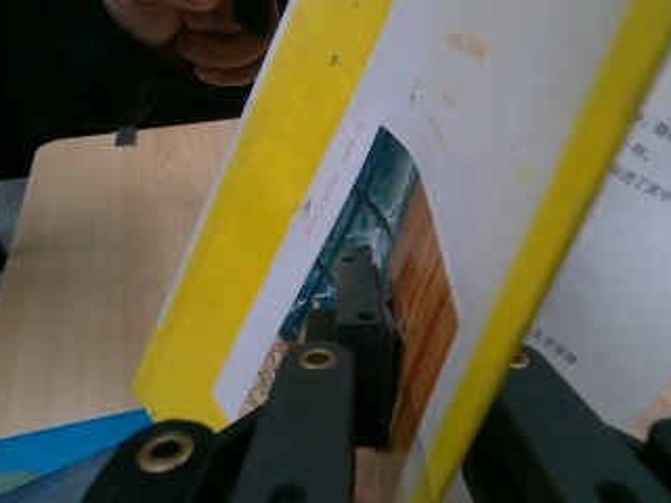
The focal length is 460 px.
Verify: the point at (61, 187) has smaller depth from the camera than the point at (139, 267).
No.
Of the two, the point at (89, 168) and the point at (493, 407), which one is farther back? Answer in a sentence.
The more distant is the point at (89, 168).
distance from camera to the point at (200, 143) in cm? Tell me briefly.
About 50.3 cm from the camera.
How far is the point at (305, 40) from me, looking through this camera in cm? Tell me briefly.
Somewhere near 14.6 cm.
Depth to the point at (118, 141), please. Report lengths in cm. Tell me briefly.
Roughly 50.4 cm from the viewpoint.
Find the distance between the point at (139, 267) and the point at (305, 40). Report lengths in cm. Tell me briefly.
roughly 26.1 cm
